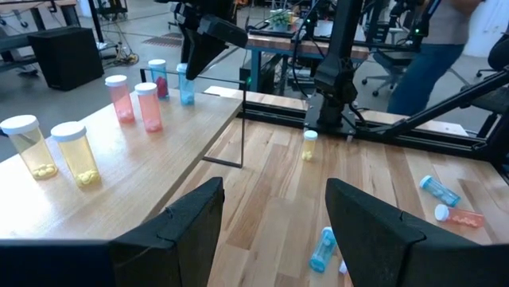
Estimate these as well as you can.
If a torch held at the camera lights two identical objects, which ends up lit more weakly, the yellow bottle at [69, 131] or the blue bottle at [430, 184]? Answer: The blue bottle.
If a cursor that belongs on the yellow bottle at [69, 131] sat on the blue bottle at [430, 184] instead, which way would it be off, left or right? Answer: Right.
Reading the scene right to left like a line of text, which comes first, the blue bottle at [430, 184] or the yellow bottle at [69, 131]? Answer: The blue bottle.
After rotating the image 180 degrees, would the yellow bottle at [69, 131] be shown lower than the blue bottle at [430, 184]? Answer: Yes.
